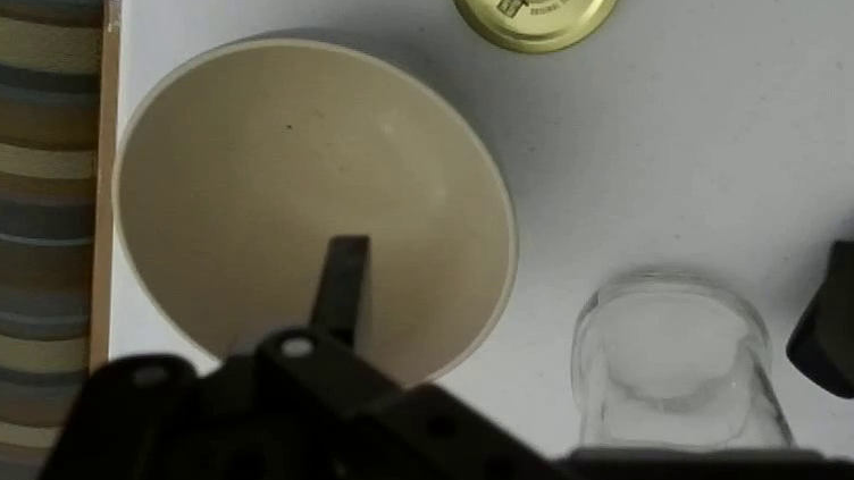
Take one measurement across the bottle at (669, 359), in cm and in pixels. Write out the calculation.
Real size ≈ 8.5 cm
Edges: (570, 363), (765, 357)
Size in the image = √((765 − 570)² + (363 − 357)²) = 195 px
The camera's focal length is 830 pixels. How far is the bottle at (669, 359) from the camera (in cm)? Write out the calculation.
Distance from the camera = focal length × real size / size in the image = 830 × 8.5 / 195 = 36.2 cm
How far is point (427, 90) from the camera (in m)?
0.27
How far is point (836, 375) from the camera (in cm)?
35.3
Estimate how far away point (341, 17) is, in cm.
34.0
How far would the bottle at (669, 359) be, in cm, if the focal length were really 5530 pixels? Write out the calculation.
Distance from the camera = focal length × real size / size in the image = 5530 × 8.5 / 195 = 241.1 cm
